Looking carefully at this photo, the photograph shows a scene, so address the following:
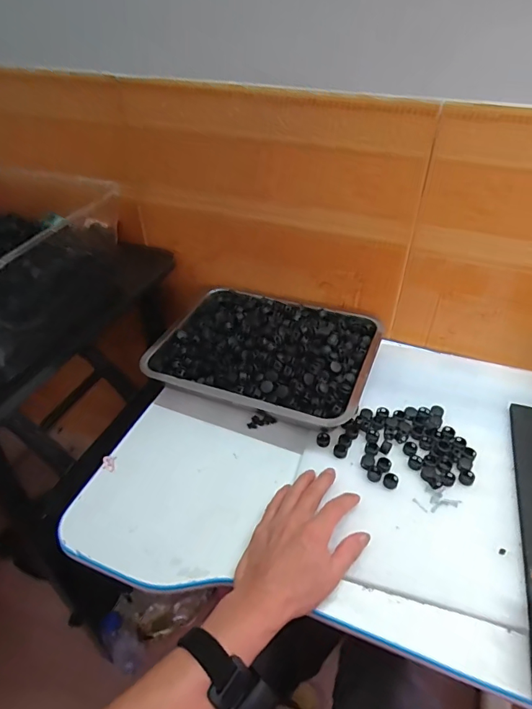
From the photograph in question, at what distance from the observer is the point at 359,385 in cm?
60.6

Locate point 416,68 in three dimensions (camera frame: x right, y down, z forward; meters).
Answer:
(0.378, -0.716, 1.150)

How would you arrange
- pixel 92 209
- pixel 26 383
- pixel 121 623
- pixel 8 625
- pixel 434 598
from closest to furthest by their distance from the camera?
1. pixel 434 598
2. pixel 26 383
3. pixel 92 209
4. pixel 121 623
5. pixel 8 625

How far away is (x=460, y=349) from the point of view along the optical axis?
2.332ft

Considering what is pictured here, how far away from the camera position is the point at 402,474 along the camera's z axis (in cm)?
55.3

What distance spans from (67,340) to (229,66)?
731 mm

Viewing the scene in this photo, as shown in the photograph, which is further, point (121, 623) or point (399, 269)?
point (121, 623)

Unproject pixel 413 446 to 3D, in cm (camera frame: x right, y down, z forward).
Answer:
(18.7, 11.6, 58.0)

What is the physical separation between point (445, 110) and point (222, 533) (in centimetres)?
55.2

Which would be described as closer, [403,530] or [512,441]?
[403,530]

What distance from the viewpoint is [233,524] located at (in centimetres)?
51.9

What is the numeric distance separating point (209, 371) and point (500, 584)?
419 millimetres

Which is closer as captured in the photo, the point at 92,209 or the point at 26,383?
the point at 26,383

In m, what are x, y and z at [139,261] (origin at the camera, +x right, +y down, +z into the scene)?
(-0.199, -0.147, 0.723)

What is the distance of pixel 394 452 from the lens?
574 mm

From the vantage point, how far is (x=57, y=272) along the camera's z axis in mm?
614

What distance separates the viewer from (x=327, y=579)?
17.66 inches

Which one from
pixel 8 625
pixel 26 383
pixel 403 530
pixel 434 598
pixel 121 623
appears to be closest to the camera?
pixel 434 598

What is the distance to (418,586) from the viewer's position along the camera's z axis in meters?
0.465

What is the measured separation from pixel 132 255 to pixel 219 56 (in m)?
0.546

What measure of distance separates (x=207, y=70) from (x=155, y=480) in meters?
0.866

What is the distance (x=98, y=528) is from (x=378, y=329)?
1.515ft

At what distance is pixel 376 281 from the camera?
2.328 feet
